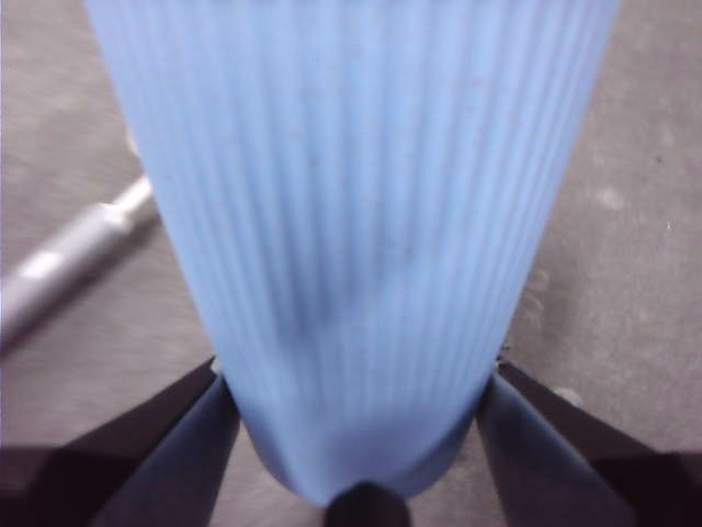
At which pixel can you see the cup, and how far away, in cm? 351,219, 6.1 centimeters
